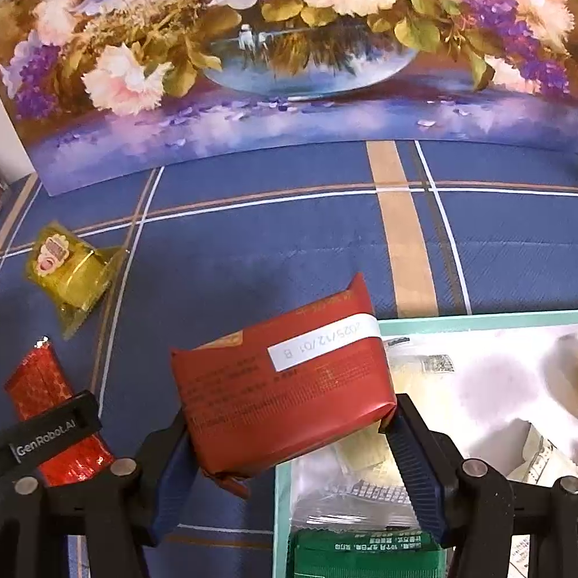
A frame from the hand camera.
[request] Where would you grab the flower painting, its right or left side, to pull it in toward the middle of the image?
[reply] Right
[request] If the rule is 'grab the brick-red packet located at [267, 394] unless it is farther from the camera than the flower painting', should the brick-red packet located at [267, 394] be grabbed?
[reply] Yes
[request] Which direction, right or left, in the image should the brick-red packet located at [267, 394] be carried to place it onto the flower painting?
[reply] Left
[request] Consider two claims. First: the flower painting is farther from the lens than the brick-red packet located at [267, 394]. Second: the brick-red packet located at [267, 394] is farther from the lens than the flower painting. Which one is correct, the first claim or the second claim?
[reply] The first claim
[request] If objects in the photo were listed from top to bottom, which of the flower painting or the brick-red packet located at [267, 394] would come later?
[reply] The brick-red packet
